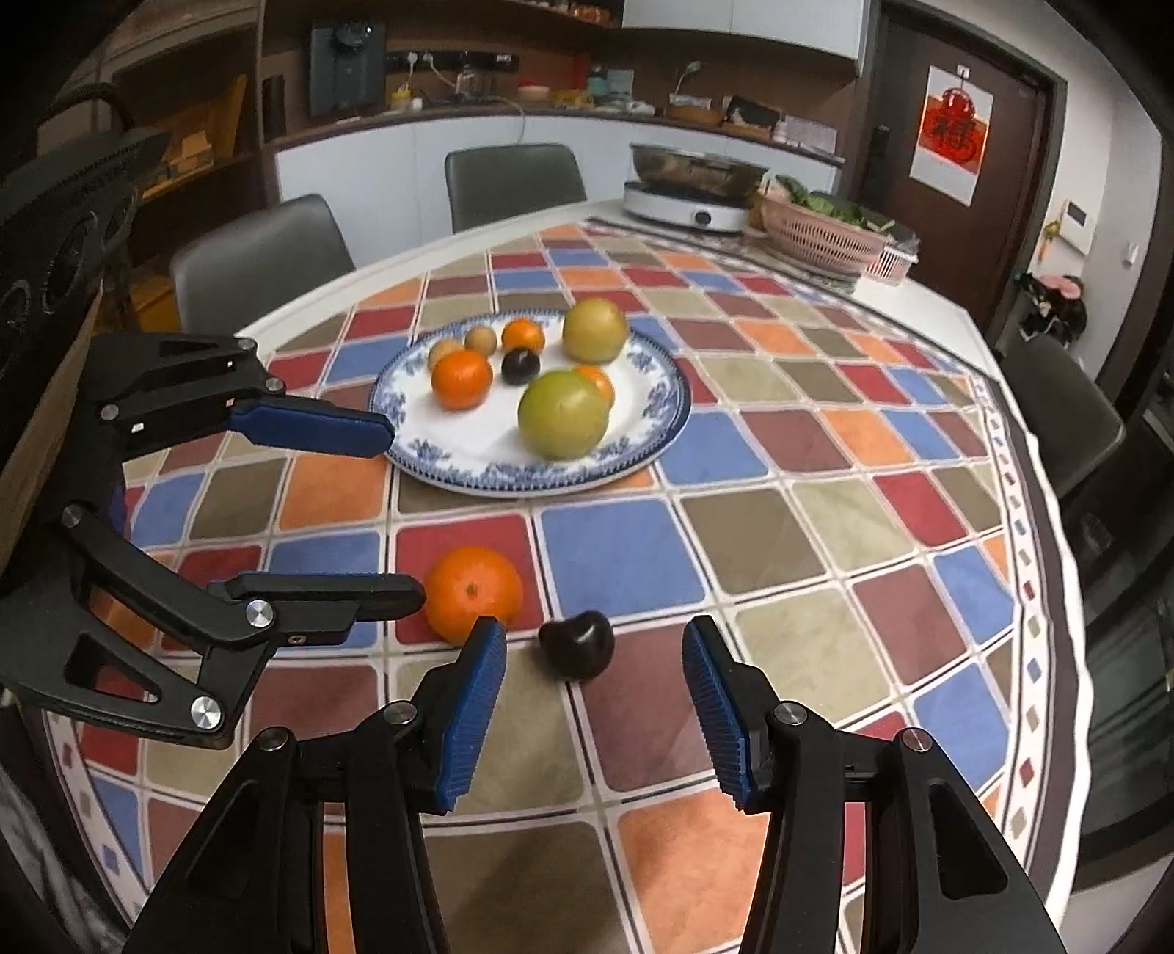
Tell me the width of the plum in the real world.
2.9 centimeters
Between the plum and the plate, what's closest to the camera?
[A] the plum [B] the plate
A
